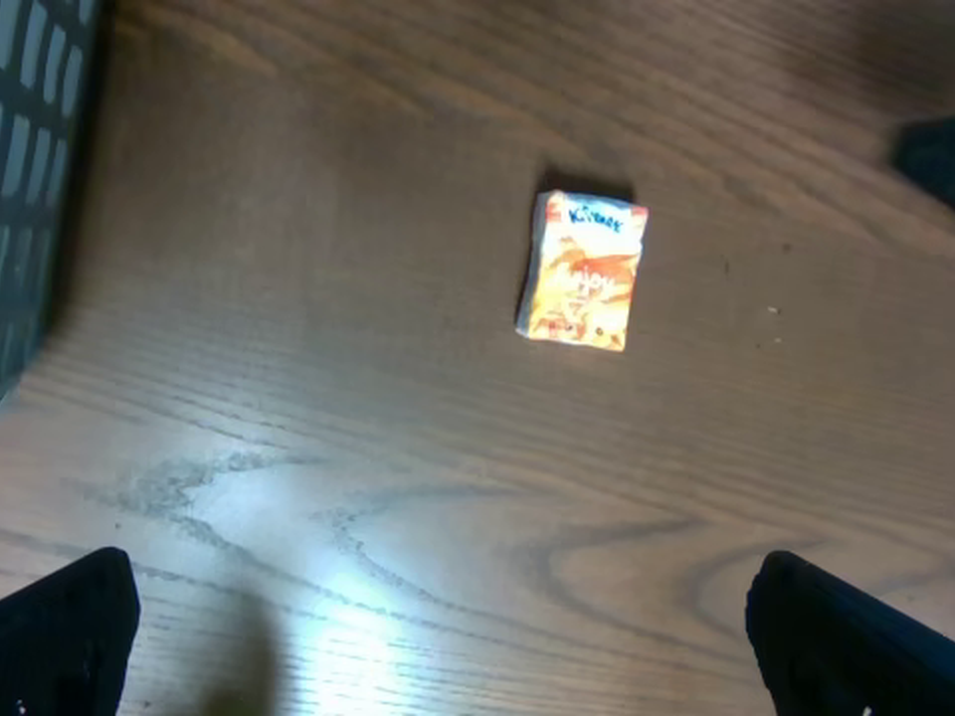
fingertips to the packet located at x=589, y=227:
24.6 cm
